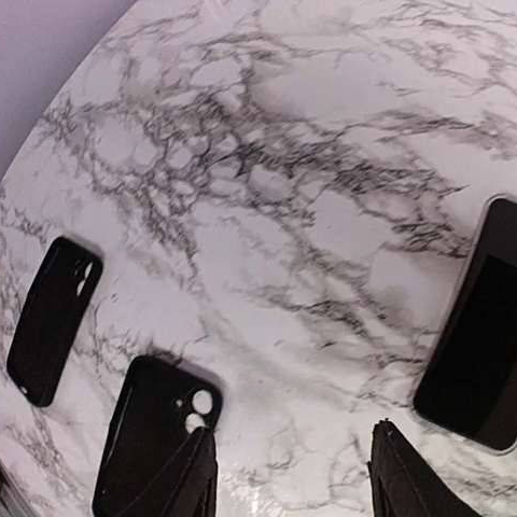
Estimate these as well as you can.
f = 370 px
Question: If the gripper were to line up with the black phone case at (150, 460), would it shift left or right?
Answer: Easy: left.

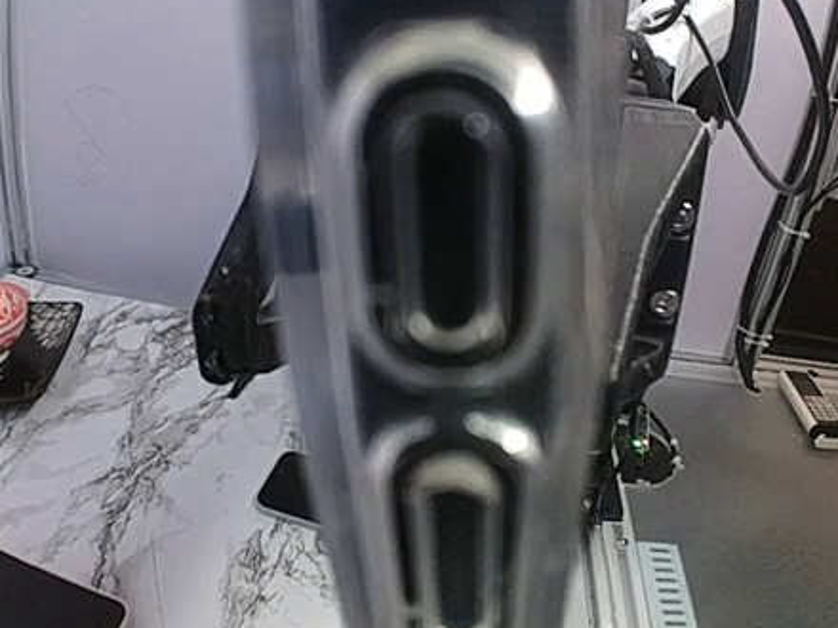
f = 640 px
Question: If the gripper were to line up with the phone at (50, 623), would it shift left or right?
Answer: Easy: left.

